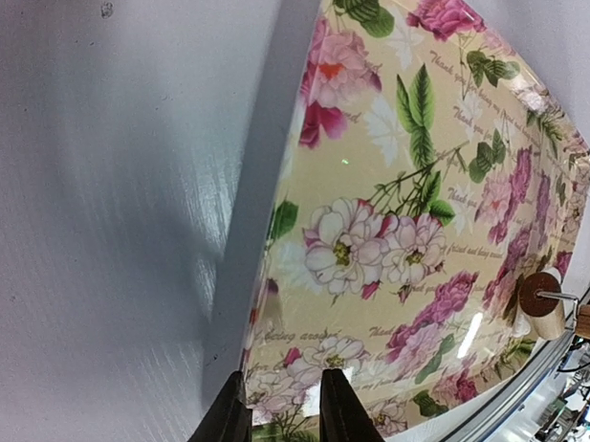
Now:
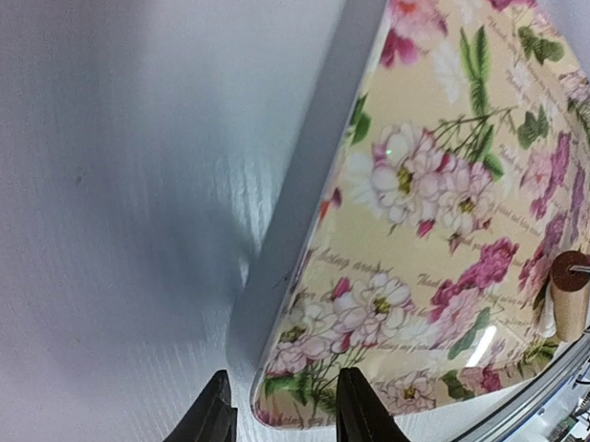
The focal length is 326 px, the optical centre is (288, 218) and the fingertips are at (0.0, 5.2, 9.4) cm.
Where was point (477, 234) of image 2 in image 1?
[429, 279]
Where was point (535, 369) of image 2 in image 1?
[515, 367]
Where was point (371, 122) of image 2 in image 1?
[298, 210]
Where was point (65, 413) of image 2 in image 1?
out of view
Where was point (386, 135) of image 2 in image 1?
[317, 218]
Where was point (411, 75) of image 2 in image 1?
[340, 147]
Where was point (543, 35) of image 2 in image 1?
[496, 57]
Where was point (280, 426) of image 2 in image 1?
out of view
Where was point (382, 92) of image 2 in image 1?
[308, 174]
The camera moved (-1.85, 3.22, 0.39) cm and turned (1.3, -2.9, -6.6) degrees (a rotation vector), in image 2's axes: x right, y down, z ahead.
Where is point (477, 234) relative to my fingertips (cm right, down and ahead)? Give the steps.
In image 1: (429, 279)
Lens distortion: noticeable, but triangulation still works here
Corrected for the turn = (429, 279) rotated by (-1.3, 2.9, 6.6) degrees = (441, 305)
Parallax in y = 305 - 234 = 71 px
Pixels from centre = 305 - 218 = 87 px
Depth = (focal length · move down - pixels from centre · move ahead) / parallax = (326 · 3.22 - 87 · 0.39) / 71 = (1049.72 - 33.93) / 71 = 1015.79 / 71 = 14.3 cm
Right of the camera ≈ 9.4 cm
Down from the camera ≈ 0.8 cm
From the fingertips = (right, down, depth) - fingertips = (9.4, 0.8, 14.3) - (0.0, 5.2, 9.4) = (9.4, -4.4, 4.9) cm
Is that point where the fingertips would close? no
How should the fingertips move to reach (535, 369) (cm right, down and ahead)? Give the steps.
In image 1: (515, 367)
Lens distortion: too large to triangulate
Depth ≈ 21.4 cm
Right of the camera ≈ 22.5 cm
Down from the camera ≈ 13.8 cm
From the fingertips = (right, down, depth) - fingertips = (22.5, 13.8, 21.4) - (0.0, 5.2, 9.4) = (22.5, 8.6, 12.0) cm
Is that point where the fingertips would close? no
